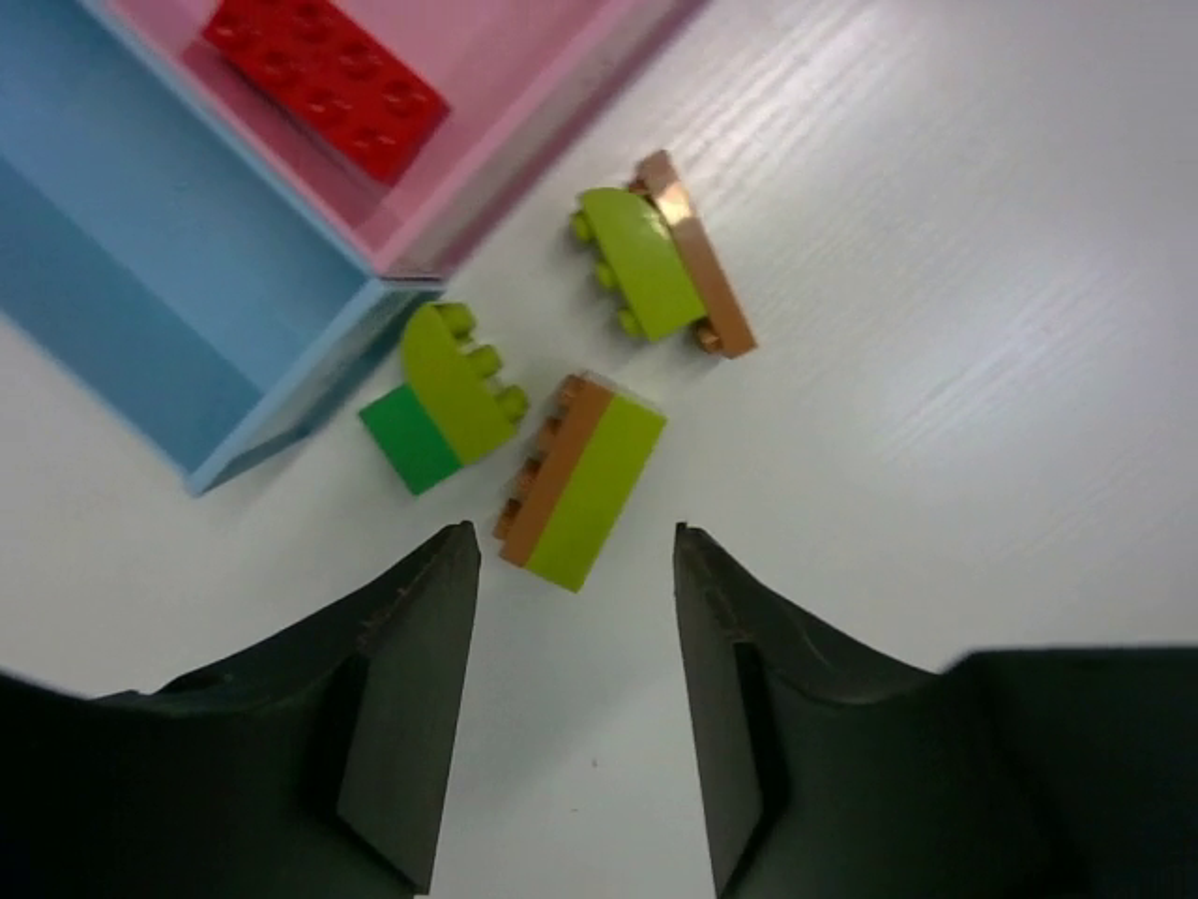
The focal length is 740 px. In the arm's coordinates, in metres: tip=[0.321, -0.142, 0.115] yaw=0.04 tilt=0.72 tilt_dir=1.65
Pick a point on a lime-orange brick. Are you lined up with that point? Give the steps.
Lime-orange brick: pixel (596, 484)
Going straight down, the gripper lands at: (591, 471)
Offset right in the picture ≈ 0.002 m
Offset up in the picture ≈ -0.005 m
Picture right, in the arm's axes = (cos(yaw), sin(yaw)) = (cos(0.04), sin(0.04)) = (0.999, 0.040)
Picture up, in the arm's axes = (-sin(yaw), cos(yaw)) = (-0.040, 0.999)
Move = offset right · picture right + offset up · picture up = 0.002 · (0.999, 0.040) + (-0.005) · (-0.040, 0.999) = (0.002, -0.005) m
Target = tip + move = (0.321, -0.142) + (0.002, -0.005) = (0.323, -0.147) m
Distance to move = √(0.002² + (-0.005)²) = 0.005 m
Lined up (within 0.02 m)? 0.005 < 0.02, so yes
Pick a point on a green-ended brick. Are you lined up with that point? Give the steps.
Green-ended brick: pixel (440, 401)
Going straight down, the gripper lands at: (591, 471)
Offset right in the picture ≈ -0.045 m
Offset up in the picture ≈ 0.022 m
Picture right, in the arm's axes = (cos(yaw), sin(yaw)) = (cos(0.04), sin(0.04)) = (0.999, 0.040)
Picture up, in the arm's axes = (-sin(yaw), cos(yaw)) = (-0.040, 0.999)
Move = offset right · picture right + offset up · picture up = -0.045 · (0.999, 0.040) + 0.022 · (-0.040, 0.999) = (-0.046, 0.020) m
Target = tip + move = (0.321, -0.142) + (-0.046, 0.020) = (0.275, -0.122) m
Distance to move = √((-0.046)² + 0.020²) = 0.050 m
Lined up (within 0.02 m)? 0.050 ≥ 0.02, so no
